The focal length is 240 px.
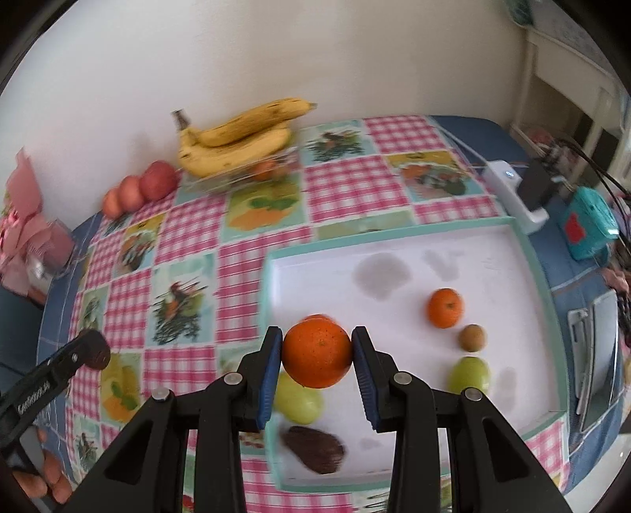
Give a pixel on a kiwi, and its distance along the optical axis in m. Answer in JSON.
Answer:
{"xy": [472, 337], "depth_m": 0.176}

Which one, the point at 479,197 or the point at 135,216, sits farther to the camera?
the point at 135,216

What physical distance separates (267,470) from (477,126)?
25.79 inches

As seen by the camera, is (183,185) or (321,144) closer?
(321,144)

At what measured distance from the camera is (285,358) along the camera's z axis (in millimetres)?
114

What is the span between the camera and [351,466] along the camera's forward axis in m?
0.164

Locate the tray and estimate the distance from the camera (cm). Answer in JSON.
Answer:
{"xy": [394, 235], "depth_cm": 23.7}

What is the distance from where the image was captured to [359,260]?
25.5cm

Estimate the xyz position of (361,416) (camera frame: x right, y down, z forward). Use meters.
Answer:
(0.042, 0.129, 0.185)

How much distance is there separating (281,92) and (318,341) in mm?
429

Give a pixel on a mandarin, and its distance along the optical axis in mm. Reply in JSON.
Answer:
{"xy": [446, 308], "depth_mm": 187}

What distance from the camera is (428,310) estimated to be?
202mm

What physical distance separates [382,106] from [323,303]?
15.60 inches

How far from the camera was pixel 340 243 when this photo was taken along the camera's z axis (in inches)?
9.62

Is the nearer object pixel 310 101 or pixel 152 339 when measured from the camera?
pixel 152 339

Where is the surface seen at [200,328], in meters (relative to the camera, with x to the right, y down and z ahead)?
(-0.134, 0.067, 0.257)

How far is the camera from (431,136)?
1.124 feet

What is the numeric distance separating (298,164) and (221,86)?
0.218 m

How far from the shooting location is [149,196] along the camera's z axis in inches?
14.88

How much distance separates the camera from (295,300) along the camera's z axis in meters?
0.248
